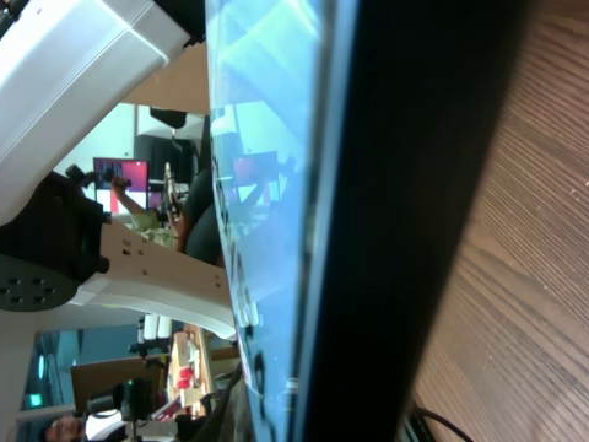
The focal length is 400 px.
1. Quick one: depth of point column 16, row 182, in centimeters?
About 22.8 cm from the camera.
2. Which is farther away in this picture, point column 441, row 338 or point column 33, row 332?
point column 33, row 332
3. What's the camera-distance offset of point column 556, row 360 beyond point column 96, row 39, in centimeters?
Depth difference is 10.1 cm.
